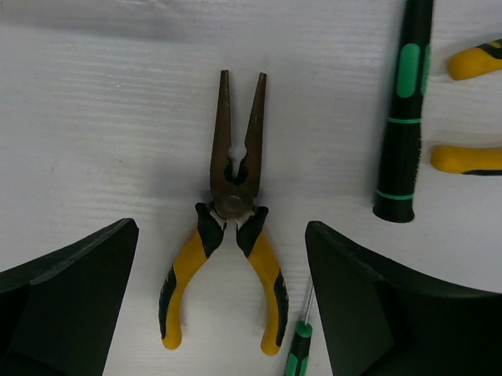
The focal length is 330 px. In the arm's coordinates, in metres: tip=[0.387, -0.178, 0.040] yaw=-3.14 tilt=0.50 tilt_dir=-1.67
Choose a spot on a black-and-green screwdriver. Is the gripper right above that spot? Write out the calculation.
Black-and-green screwdriver: pixel (406, 110)
Spot straight below the gripper: (219, 219)
Error right in the image ≈ 0.079 m
Error up in the image ≈ 0.053 m
Image right, in the arm's axes = (cos(yaw), sin(yaw)) = (cos(-3.14), sin(-3.14)) = (-1.000, -0.002)
Image up, in the arm's axes = (-sin(yaw), cos(yaw)) = (0.002, -1.000)
Move = error right × image right + error up × image up = 0.079 × (-1.000, -0.002) + 0.053 × (0.002, -1.000) = (-0.079, -0.053) m
New position = tip + move = (0.387, -0.178) + (-0.079, -0.053) = (0.308, -0.231) m
Length of the move = √((-0.079)² + (-0.053)²) = 0.095 m
Lined up (within 0.02 m)? 0.095 ≥ 0.02, so no
